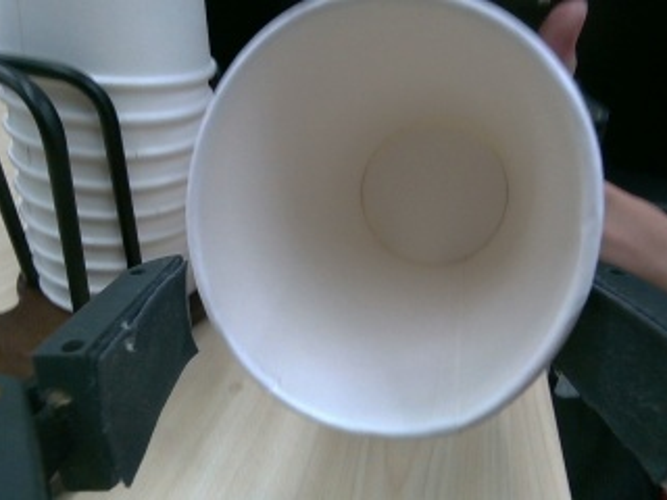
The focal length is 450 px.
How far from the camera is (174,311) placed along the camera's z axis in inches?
3.43

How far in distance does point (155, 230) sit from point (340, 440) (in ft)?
0.41

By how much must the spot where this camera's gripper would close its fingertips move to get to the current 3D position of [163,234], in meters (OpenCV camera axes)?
(-0.086, -0.015, 0.095)

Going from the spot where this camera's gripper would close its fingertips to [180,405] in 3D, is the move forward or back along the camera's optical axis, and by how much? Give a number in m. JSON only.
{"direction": "forward", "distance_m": 0.084}

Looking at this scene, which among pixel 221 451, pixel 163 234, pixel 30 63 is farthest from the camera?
pixel 163 234

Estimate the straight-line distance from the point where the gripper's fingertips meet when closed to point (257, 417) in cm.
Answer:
11.5

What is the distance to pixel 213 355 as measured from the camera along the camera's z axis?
0.23 m

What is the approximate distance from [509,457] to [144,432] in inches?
7.06

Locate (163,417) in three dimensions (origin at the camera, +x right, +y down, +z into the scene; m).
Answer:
(-0.073, 0.072, 0.191)

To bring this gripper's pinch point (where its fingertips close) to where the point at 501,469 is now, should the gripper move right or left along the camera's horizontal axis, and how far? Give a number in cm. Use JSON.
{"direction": "right", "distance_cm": 6.6}

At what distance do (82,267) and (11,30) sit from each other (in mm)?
88

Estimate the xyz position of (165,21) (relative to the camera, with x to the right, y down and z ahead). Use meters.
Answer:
(-0.063, -0.086, 0.168)

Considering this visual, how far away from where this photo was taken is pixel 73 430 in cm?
6.4

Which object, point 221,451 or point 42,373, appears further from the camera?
point 221,451

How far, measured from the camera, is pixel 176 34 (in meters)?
0.17

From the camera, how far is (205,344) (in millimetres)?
230

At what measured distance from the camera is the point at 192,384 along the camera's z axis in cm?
20.8

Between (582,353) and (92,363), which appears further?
(582,353)

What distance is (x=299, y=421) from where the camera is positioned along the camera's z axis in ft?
0.66

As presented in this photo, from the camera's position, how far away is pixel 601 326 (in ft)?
0.25

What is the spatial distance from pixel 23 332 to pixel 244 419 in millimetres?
109

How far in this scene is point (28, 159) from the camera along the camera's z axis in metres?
0.18

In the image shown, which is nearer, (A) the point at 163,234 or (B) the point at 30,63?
(B) the point at 30,63

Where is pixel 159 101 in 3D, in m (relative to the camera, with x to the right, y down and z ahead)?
(-0.069, -0.059, 0.177)

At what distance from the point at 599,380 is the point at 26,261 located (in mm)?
244

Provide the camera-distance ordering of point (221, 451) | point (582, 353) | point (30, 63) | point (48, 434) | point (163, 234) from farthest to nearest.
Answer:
point (163, 234) > point (221, 451) > point (30, 63) > point (582, 353) > point (48, 434)

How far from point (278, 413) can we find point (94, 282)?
4.09 inches
